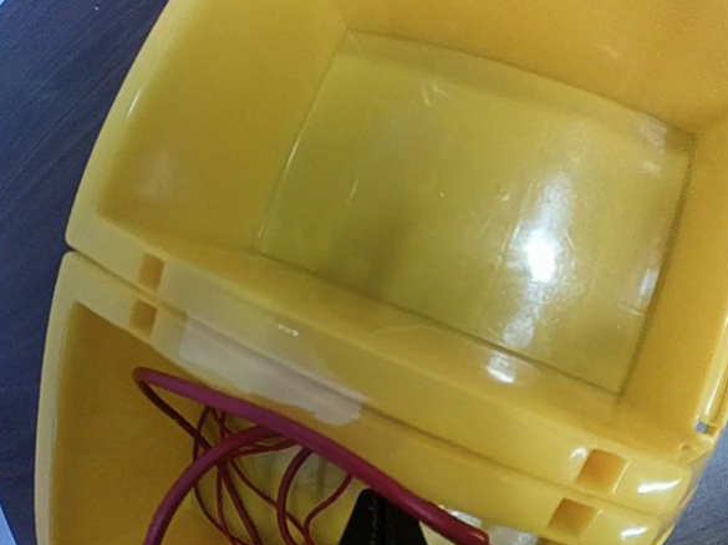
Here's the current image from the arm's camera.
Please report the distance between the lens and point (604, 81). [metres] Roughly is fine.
~0.12 m

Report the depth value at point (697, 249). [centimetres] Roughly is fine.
~10 cm

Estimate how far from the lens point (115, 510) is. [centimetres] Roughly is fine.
~11 cm

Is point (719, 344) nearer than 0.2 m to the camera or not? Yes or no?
yes

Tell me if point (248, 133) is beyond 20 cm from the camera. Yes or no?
no

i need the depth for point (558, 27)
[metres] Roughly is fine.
~0.11 m

